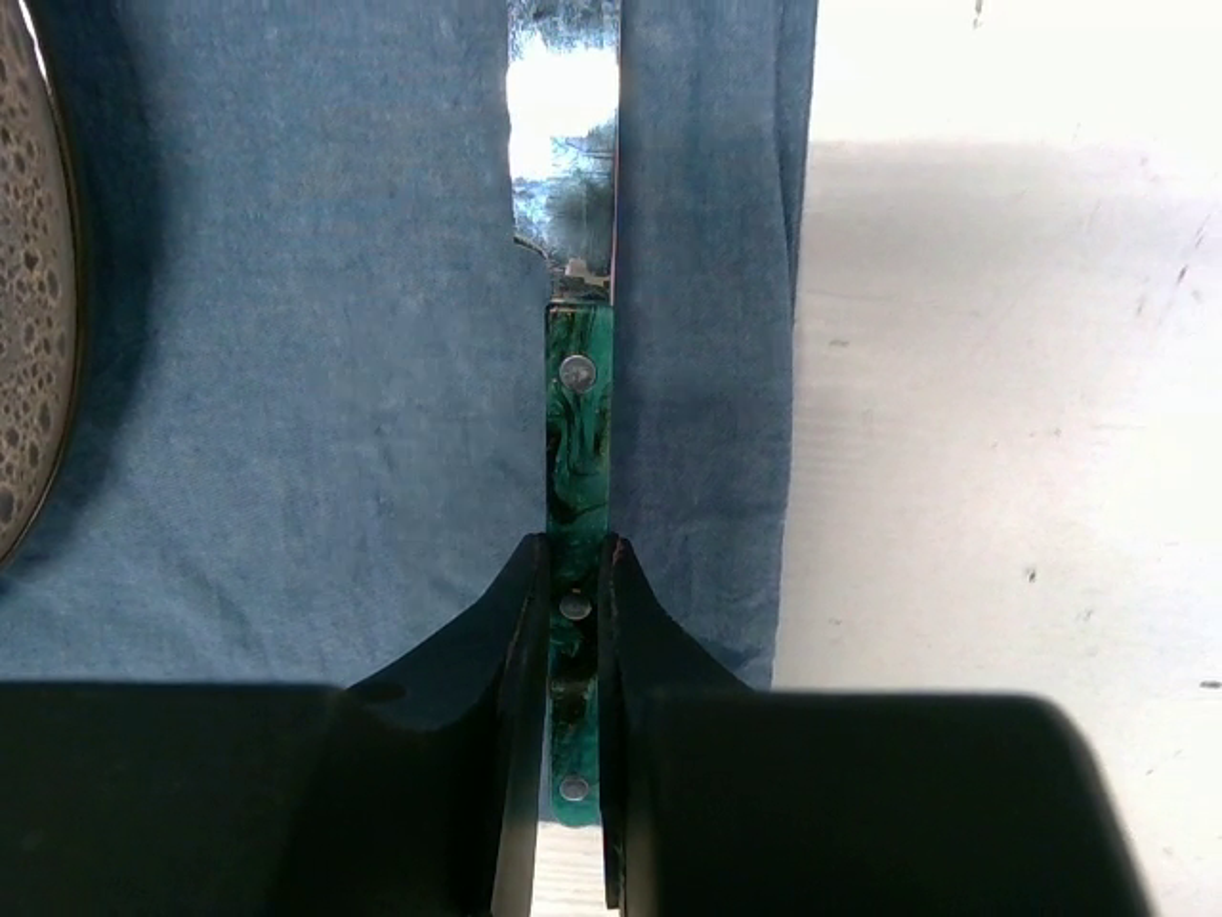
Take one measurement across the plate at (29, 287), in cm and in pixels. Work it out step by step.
Actual span: about 8.4 cm
Opposite edges: (40, 50), (40, 509)
Apparent span = 509 - 50 = 459 px
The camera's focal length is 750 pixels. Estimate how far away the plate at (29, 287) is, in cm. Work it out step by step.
Distance = focal length * actual span / apparent span = 750 * 8.4 / 459 = 13.7 cm
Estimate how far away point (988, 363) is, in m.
0.143
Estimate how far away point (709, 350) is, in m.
0.144
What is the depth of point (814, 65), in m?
0.125
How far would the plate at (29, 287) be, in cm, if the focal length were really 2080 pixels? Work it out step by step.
Distance = focal length * actual span / apparent span = 2080 * 8.4 / 459 = 38.1 cm
